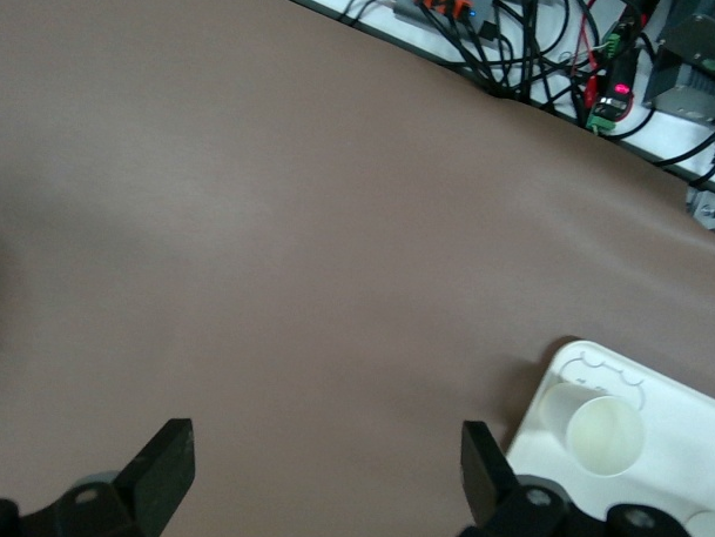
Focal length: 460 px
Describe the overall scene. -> A robot gripper's dark jaws reach in over a plain brownish surface. A white cup-like object sits on a pale, round-cornered base on one side, and a panel crowded with electronics and tangled wiring is in a far corner.
What's the distance from my viewpoint to the spot at pixel <606, 246> in centimetres? Tell me briefly. -> 49.8 cm, roughly.
How long would a straight line from the spot at pixel <681, 86> to the point at pixel <680, 456> be in centimetres? Answer in a sentence. -> It's about 39.9 cm.
Distance of the spot at pixel <87, 314> from the lens in centimetres? Tell me briefly. -> Depth: 47.8 cm.
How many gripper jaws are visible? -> Two
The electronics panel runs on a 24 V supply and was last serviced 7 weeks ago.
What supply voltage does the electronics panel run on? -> The electronics panel runs on 24 V.
How far away from the viewer does the point at pixel <680, 456> sit in centimetres? Answer in a sentence. -> The camera is 50.5 cm from the point at pixel <680, 456>.
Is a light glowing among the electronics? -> Yes, a bright pinkish-red light is glowing there.
